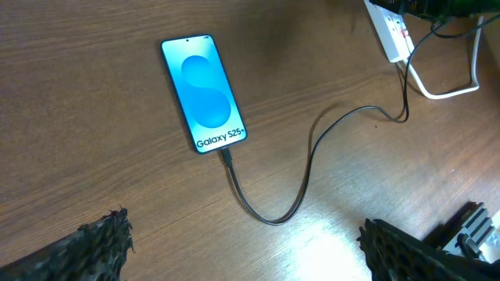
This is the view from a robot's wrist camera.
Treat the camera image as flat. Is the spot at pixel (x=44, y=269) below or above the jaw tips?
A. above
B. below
B.
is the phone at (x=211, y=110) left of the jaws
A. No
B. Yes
B.
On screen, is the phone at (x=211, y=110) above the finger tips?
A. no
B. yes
B.
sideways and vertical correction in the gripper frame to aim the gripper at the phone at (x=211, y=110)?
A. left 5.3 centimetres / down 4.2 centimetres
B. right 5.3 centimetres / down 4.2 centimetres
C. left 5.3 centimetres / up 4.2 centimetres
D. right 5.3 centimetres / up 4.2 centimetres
A.
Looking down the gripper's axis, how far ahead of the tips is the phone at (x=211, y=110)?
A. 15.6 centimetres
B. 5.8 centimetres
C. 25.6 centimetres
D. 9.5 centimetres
C.
